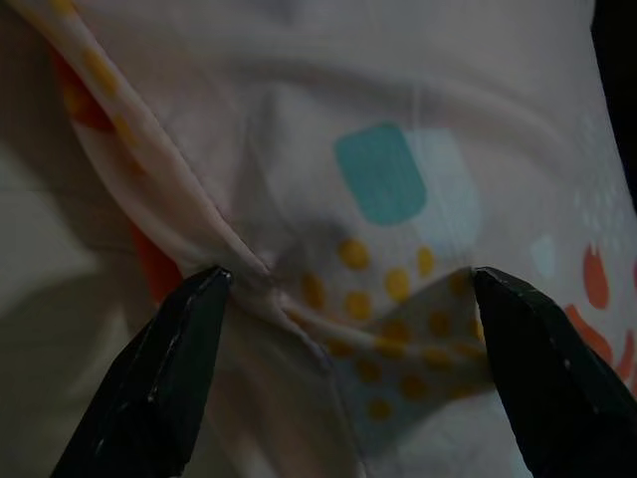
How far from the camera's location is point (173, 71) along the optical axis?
0.095 m

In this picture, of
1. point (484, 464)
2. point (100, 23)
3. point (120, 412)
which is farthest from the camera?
point (484, 464)

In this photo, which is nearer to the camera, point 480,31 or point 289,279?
point 289,279

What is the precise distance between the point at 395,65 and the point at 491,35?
0.051 meters

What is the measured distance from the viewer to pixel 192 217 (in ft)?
0.330

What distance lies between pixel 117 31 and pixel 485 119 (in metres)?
0.104

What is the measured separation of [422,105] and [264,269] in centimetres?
6.3

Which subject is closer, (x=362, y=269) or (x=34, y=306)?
(x=362, y=269)

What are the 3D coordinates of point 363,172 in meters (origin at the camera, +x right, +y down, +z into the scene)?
(0.011, -0.016, 0.103)

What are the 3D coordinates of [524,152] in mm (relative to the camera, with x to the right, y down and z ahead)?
(68, -29, 137)

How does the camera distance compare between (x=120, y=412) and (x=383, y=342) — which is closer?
(x=120, y=412)

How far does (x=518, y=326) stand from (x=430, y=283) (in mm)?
25

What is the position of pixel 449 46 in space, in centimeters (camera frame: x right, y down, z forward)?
(3.9, -5.8, 12.3)

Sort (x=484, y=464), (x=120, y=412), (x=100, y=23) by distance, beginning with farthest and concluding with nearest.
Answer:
(x=484, y=464), (x=100, y=23), (x=120, y=412)

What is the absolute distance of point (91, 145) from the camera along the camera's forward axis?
107mm

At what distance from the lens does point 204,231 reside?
101mm

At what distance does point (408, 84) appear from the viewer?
0.362 feet

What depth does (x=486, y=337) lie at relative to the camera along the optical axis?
102mm

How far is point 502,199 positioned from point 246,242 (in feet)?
0.264

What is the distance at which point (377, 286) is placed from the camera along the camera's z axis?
0.103 m

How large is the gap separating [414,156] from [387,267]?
31mm

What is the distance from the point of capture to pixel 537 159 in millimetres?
142

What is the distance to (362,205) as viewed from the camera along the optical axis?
102mm
